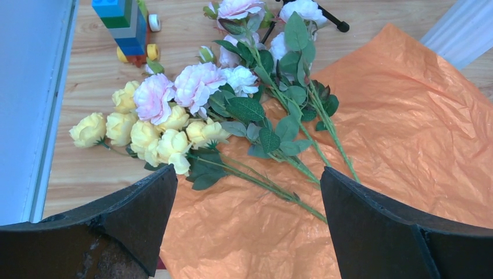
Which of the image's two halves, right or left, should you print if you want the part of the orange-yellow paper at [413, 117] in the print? right
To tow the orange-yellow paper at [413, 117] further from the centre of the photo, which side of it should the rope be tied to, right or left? right
